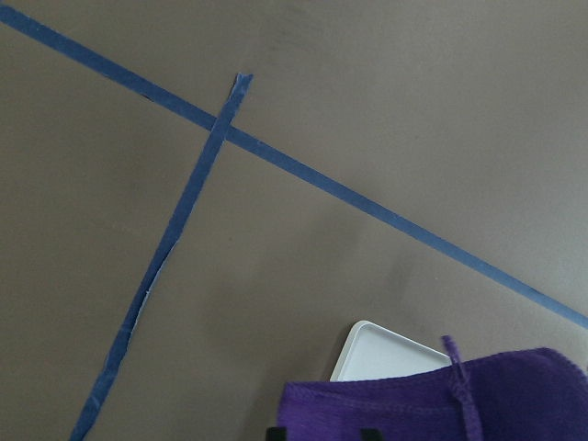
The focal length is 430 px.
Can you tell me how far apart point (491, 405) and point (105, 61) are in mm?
265

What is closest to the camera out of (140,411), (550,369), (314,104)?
(550,369)

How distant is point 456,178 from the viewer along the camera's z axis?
33.3 centimetres

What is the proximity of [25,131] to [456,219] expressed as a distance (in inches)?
11.61

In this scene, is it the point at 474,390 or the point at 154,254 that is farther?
the point at 154,254

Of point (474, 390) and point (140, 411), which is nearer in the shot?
point (474, 390)

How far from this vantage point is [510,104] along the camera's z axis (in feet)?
1.150

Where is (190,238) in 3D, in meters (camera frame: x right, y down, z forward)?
(-0.064, 0.009, 0.264)

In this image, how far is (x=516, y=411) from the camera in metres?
0.175

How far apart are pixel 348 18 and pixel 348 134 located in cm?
8.0

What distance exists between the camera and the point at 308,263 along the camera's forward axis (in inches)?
11.48

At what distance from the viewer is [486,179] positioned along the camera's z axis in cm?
34.4

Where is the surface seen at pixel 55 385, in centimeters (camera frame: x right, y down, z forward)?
(-13.5, 9.2, 24.0)

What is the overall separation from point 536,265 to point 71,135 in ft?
1.196

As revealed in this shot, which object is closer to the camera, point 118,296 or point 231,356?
point 118,296

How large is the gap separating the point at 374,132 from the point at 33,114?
213mm

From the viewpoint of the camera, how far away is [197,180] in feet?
0.866

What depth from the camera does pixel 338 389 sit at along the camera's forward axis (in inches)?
8.24

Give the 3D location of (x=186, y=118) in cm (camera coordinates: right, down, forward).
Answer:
(-6.6, -6.4, 26.1)

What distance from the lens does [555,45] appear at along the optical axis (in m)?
0.366

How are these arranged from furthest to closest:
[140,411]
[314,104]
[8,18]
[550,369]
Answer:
[314,104] → [140,411] → [8,18] → [550,369]

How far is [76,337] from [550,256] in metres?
0.371

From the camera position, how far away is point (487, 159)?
343mm
